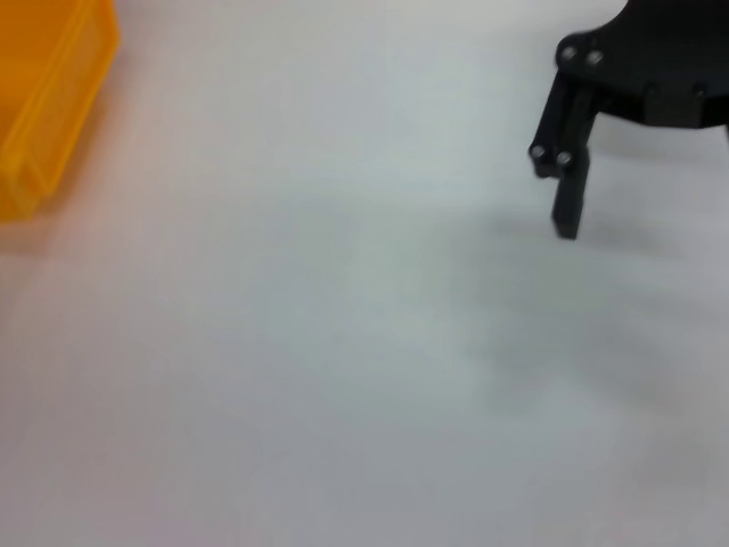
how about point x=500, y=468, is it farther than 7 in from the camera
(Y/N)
Y
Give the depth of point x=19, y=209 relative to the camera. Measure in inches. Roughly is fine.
11 in
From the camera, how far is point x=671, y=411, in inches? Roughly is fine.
12 in
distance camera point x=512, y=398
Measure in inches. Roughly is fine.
12 in
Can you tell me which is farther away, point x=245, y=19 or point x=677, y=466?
point x=245, y=19
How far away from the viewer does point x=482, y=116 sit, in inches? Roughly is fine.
15 in
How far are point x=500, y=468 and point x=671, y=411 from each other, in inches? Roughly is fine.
3 in
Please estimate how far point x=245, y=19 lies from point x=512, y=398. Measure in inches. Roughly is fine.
11 in
